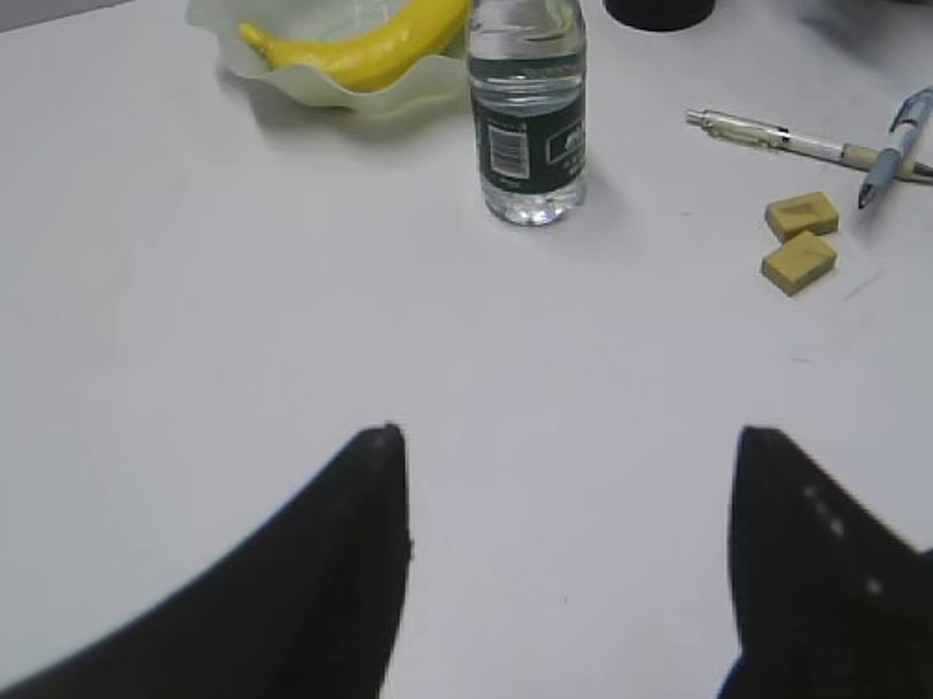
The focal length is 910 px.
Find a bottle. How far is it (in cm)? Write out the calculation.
Position in the image: (528, 62)
Opposite edges: (469, 54), (584, 54)
Span in pixels = 584 - 469 = 115 px
Real span ≈ 5.4 cm
Depth = focal length · real span / span in pixels = 910 · 5.4 / 115 = 42.7 cm
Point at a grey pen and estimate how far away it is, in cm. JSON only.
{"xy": [915, 112], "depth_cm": 52.3}
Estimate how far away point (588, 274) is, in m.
0.467
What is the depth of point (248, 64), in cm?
53.5
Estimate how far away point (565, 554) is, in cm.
36.5
